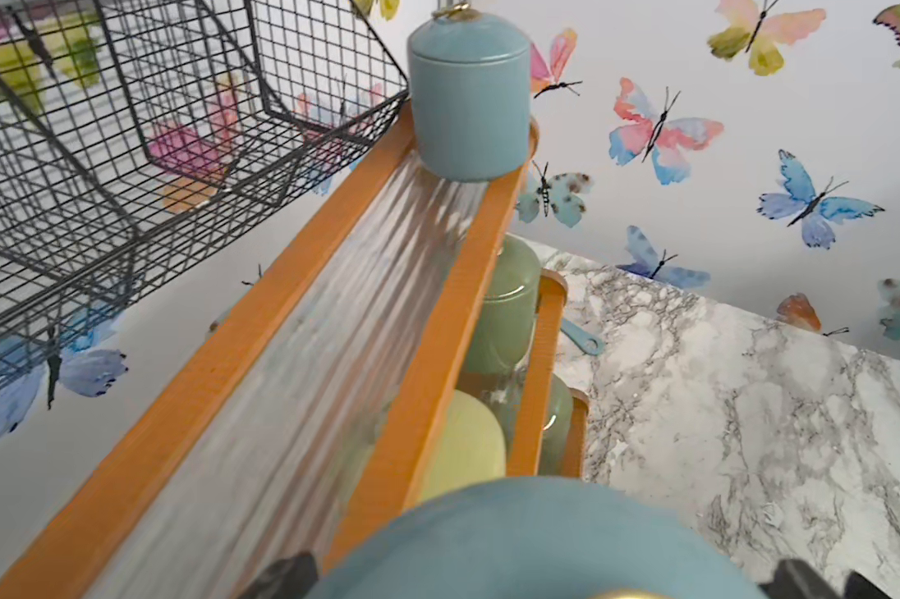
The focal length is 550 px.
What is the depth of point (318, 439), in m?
0.211
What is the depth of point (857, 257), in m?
0.734
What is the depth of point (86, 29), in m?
0.348
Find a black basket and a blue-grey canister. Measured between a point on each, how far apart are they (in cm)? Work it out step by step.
Black basket: at (188, 93), depth: about 42.7 cm
Blue-grey canister: at (467, 46), depth: about 32.2 cm
Difference in the image plane: about 22.8 cm
Depth difference = 42.7 - 32.2 = 10.5 cm
Straight-line distance = sqrt(difference in the image plane^2 + depth difference^2) = sqrt(22.8^2 + 10.5^2) = 25.1 cm
